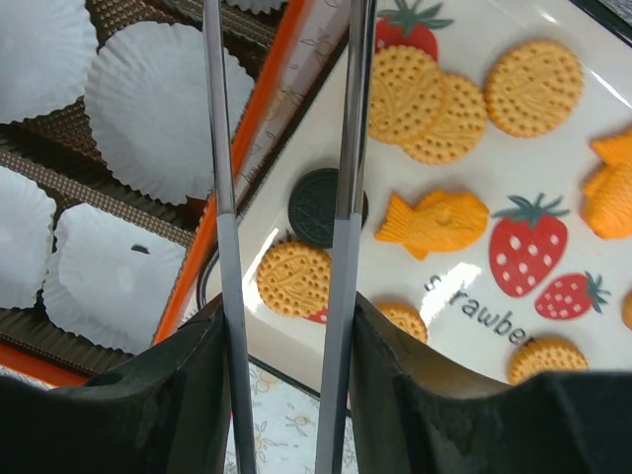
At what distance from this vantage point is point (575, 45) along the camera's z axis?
8.95 inches

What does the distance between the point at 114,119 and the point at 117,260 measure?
0.283 ft

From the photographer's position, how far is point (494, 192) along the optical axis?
0.26 m

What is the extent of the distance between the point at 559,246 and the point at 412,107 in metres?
0.13

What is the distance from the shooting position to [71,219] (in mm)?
249

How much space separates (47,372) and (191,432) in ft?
0.70

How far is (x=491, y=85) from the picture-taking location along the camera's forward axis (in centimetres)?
22.6

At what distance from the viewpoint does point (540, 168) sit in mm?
251

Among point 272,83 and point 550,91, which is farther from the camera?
point 550,91

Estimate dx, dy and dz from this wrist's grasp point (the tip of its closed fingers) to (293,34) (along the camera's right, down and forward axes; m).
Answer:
(-0.001, -0.106, 0.032)

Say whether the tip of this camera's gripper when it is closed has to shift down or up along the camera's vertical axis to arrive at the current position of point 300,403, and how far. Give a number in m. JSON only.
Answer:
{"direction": "down", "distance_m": 0.098}

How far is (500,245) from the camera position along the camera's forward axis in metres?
0.26

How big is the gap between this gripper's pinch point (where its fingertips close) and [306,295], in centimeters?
11.3

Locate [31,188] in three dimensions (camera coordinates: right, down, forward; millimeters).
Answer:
(-168, -29, 242)

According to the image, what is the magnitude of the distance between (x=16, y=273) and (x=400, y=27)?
0.27m

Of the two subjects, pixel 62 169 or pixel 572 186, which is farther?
pixel 572 186

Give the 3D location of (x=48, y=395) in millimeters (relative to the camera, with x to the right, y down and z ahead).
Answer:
(-24, 14, 36)

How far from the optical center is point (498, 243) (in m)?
0.26

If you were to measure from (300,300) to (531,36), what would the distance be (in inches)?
7.54

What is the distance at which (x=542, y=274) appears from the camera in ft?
0.89

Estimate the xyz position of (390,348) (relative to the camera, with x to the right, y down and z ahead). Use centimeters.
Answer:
(1.5, 2.3, 9.0)

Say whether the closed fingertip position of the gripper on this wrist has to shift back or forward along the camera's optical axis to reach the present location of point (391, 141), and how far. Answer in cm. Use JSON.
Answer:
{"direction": "forward", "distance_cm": 7.7}

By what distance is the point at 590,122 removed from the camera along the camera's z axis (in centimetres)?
24.3

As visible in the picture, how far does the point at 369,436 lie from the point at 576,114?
231mm

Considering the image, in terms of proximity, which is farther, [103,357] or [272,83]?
[103,357]

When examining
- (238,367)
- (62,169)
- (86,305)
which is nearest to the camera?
(238,367)

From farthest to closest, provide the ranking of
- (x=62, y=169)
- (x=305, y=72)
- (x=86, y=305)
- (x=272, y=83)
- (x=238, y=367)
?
(x=86, y=305), (x=305, y=72), (x=62, y=169), (x=272, y=83), (x=238, y=367)
